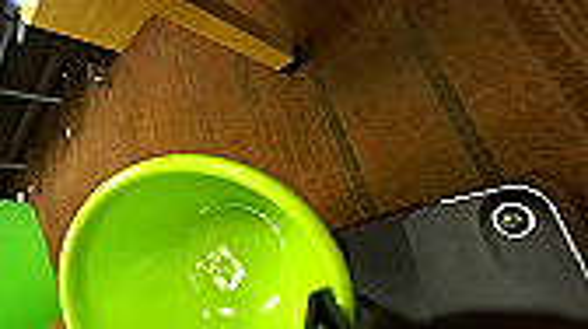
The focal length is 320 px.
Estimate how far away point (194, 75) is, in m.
1.606
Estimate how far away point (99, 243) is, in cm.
16.4
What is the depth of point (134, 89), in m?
2.072
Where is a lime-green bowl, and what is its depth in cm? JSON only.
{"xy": [201, 250], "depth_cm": 18.3}
